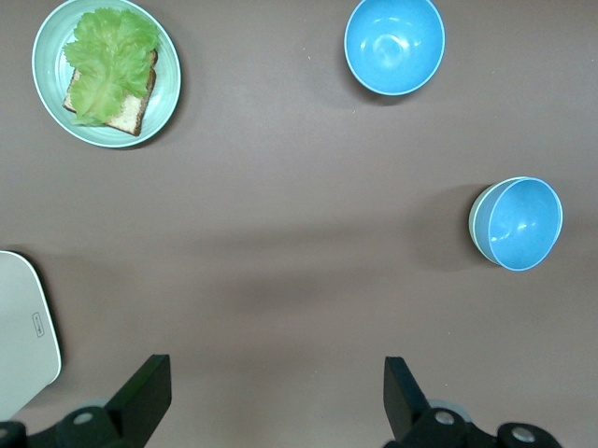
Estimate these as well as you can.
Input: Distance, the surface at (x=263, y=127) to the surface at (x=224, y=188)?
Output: 10.9 centimetres
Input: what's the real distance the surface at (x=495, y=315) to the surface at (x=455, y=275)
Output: 10.3 centimetres
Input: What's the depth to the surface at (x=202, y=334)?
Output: 59.7 centimetres
